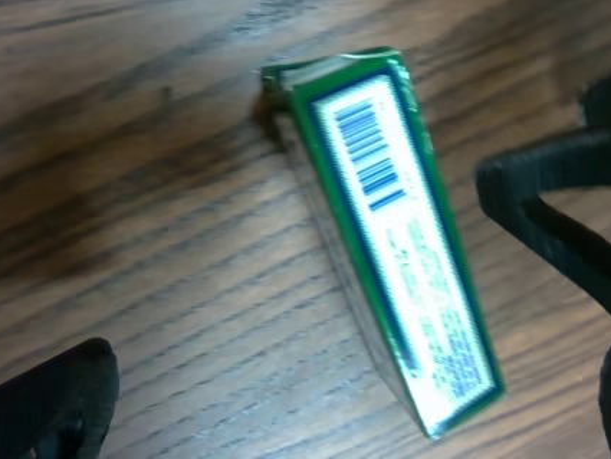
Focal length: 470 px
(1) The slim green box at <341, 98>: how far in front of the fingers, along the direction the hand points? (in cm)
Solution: 2.4
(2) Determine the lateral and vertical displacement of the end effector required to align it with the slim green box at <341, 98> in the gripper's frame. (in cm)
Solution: left 0.2; up 4.9
